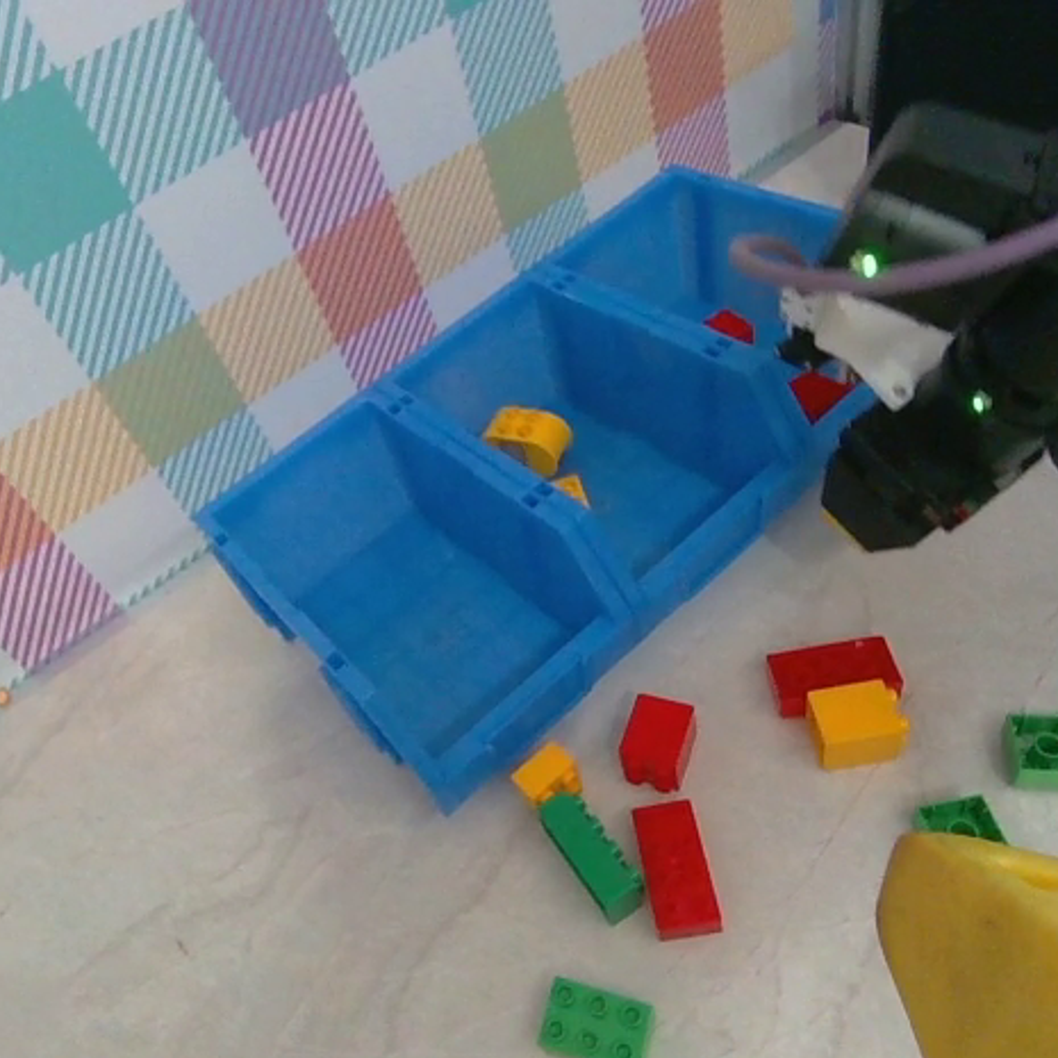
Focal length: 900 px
If y increases upward from the bottom of the image, is the y of the green brick @ [601, 1029] minus the y of the red lego @ [672, 852] positive or negative?
negative
Trimming the image upward from its lower edge, which of the red lego @ [672, 852] or the green brick @ [601, 1029] is the first to be trimmed off?
the green brick
